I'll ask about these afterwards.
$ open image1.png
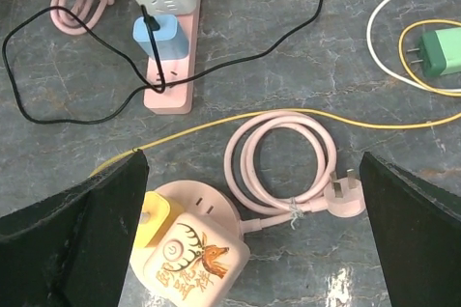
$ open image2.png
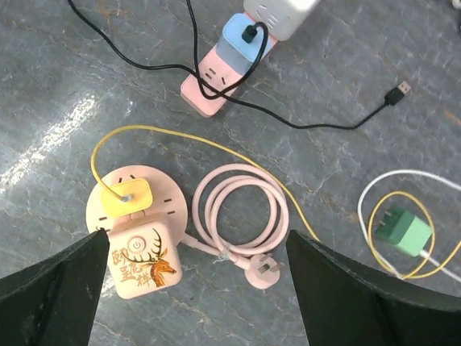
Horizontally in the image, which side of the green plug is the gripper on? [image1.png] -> Left
